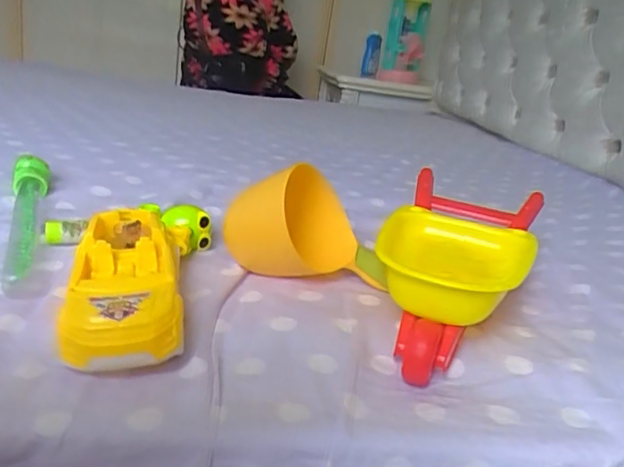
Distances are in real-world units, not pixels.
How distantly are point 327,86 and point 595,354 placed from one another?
6.288 ft

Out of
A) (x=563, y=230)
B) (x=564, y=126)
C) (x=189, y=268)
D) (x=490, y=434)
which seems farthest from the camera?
(x=564, y=126)

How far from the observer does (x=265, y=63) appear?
2.09 metres

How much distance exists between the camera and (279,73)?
7.133 feet

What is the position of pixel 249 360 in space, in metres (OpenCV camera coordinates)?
(-0.049, 0.100, 0.442)

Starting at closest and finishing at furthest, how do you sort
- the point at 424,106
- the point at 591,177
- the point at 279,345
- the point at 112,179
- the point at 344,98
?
the point at 279,345 → the point at 112,179 → the point at 591,177 → the point at 424,106 → the point at 344,98

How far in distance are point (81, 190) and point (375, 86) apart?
1393 millimetres

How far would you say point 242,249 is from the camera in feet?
1.86

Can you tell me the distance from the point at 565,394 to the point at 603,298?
0.665 ft

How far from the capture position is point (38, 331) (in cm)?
43.2

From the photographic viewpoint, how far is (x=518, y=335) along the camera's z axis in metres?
0.52

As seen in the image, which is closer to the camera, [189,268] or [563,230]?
[189,268]

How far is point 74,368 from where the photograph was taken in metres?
0.40

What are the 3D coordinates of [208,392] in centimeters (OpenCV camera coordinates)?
(-7.4, 11.4, 40.5)

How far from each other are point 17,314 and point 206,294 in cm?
15.3

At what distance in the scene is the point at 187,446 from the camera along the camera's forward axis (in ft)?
1.20

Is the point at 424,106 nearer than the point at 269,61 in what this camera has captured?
Yes

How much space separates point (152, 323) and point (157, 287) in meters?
0.04

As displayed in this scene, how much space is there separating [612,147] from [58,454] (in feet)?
3.45

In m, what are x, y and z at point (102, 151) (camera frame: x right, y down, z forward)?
(-0.321, -0.125, 0.864)

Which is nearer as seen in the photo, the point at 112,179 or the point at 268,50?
the point at 112,179

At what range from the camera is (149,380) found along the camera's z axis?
405 mm

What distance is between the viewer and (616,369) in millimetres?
481
